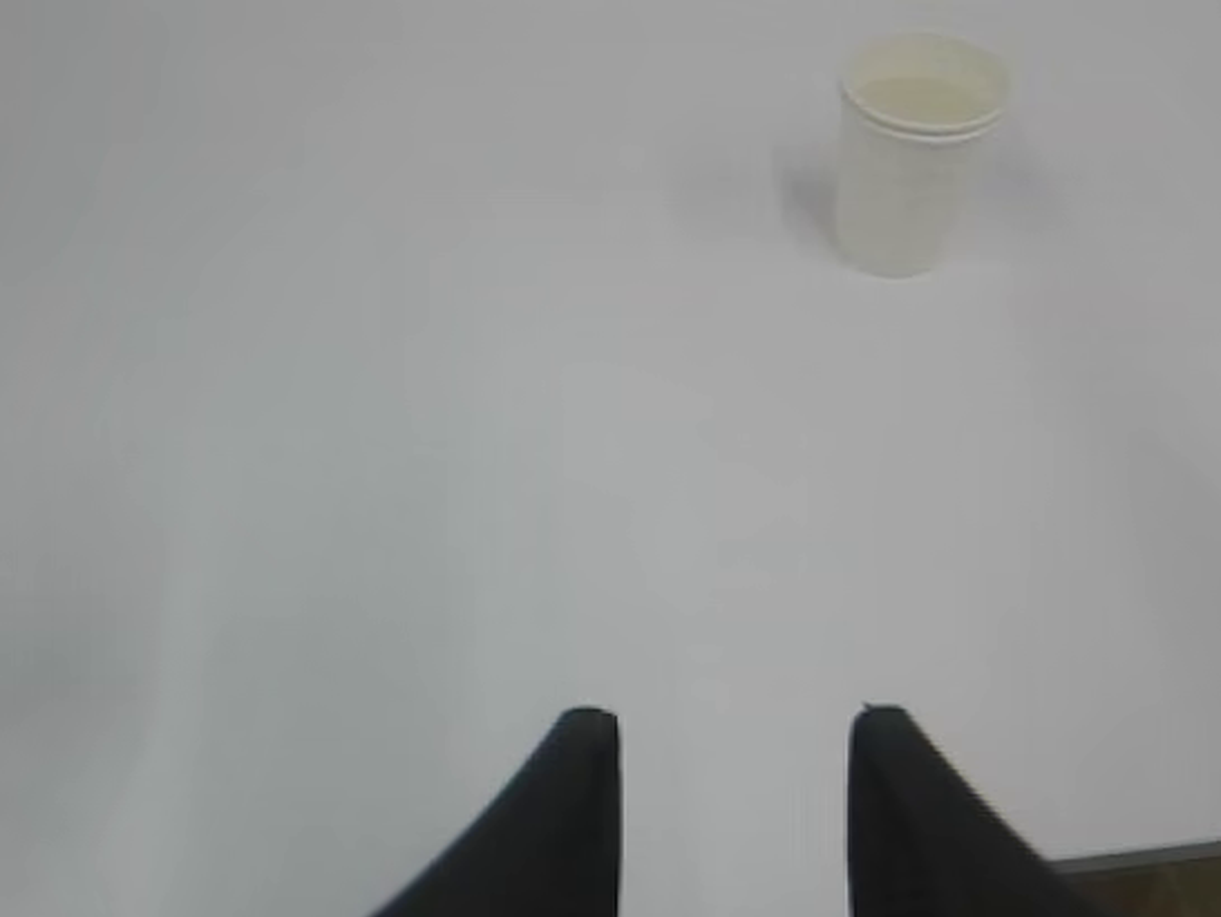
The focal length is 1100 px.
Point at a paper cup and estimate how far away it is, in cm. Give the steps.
Position in the image: (922, 95)
Opposite edges: (841, 125), (962, 176)
Apparent span = sqrt((962 - 841)^2 + (176 - 125)^2) = 131 px
Real span ≈ 5.6 cm
Depth = focal length * real span / apparent span = 1100 * 5.6 / 131 = 47.0 cm
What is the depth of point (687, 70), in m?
0.60
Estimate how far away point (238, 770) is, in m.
0.35
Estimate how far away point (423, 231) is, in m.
0.51
